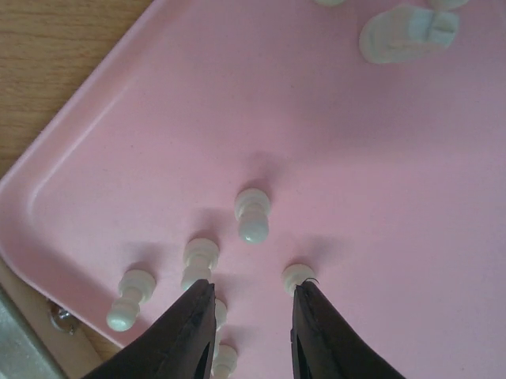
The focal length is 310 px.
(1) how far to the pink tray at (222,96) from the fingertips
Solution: That's about 0.076 m.
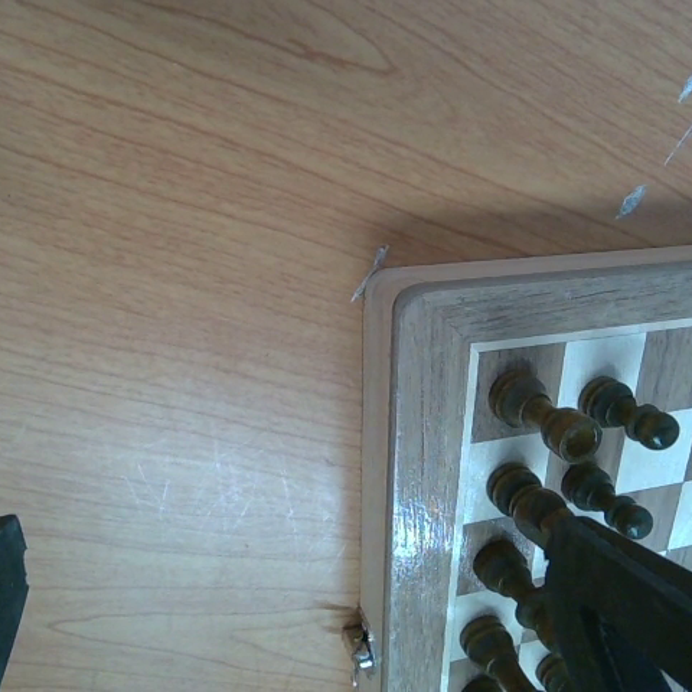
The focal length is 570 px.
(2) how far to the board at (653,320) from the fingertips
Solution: That's about 0.150 m.
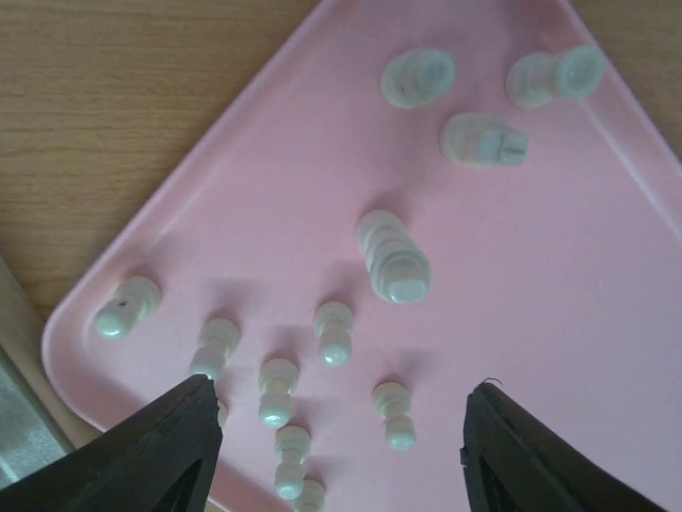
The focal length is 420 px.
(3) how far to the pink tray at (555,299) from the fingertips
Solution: That's about 0.113 m.
